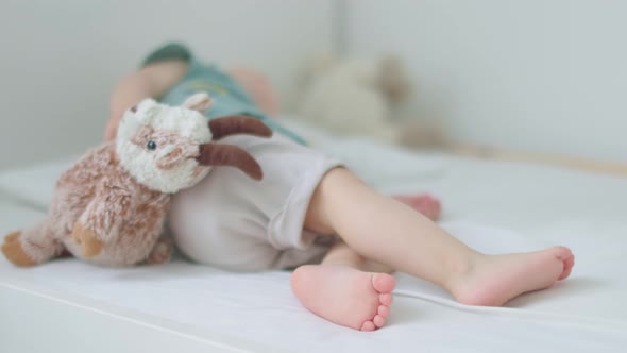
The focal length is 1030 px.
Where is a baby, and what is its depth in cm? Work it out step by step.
Pixel: (316, 213)
Endpoints: (112, 101), (497, 305)
Size in the image = √((497 - 112)² + (305 - 101)²) = 436 px
Real size ≈ 47.2 cm
Distance = focal length × real size / size in the image = 1030 × 47.2 / 436 = 111.5 cm
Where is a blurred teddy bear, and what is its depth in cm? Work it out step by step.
Pixel: (360, 99)
Endpoints: (300, 78), (439, 131)
Size in the image = √((439 - 300)² + (131 - 78)²) = 149 px
Real size ≈ 28.3 cm
Distance = focal length × real size / size in the image = 1030 × 28.3 / 149 = 195.6 cm
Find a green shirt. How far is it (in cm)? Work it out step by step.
Pixel: (213, 86)
Endpoints: (151, 54), (304, 144)
Size in the image = √((304 - 151)² + (144 - 54)²) = 178 px
Real size ≈ 23.9 cm
Distance = focal length × real size / size in the image = 1030 × 23.9 / 178 = 138.3 cm
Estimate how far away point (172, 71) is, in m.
1.411
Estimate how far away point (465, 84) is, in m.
2.013
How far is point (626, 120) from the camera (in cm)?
177.3
